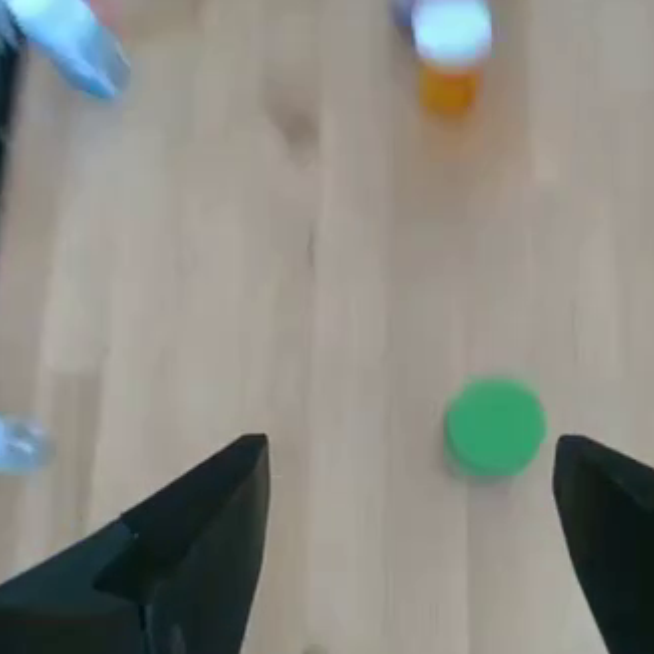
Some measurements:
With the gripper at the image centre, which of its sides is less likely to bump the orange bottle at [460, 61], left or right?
Left
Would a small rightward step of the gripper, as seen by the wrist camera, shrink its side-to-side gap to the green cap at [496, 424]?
Yes
